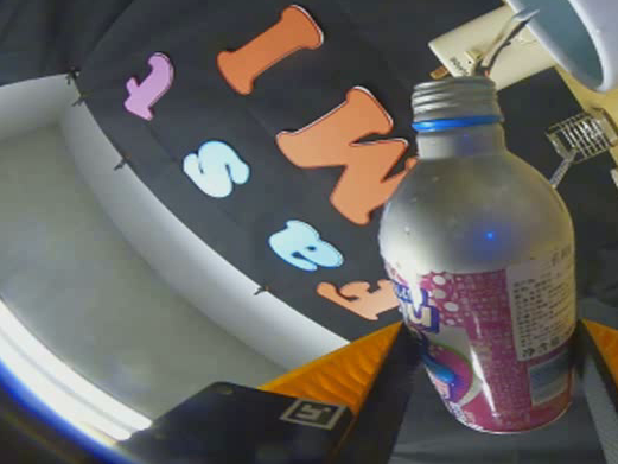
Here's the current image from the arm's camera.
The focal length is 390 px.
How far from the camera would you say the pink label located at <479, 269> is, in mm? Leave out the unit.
96
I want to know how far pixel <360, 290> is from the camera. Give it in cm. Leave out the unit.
134.8
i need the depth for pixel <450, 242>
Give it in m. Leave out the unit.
0.098
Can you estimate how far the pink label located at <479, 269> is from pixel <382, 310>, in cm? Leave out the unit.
136.5
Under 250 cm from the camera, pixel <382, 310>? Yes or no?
Yes
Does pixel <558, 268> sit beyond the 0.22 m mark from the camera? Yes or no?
No
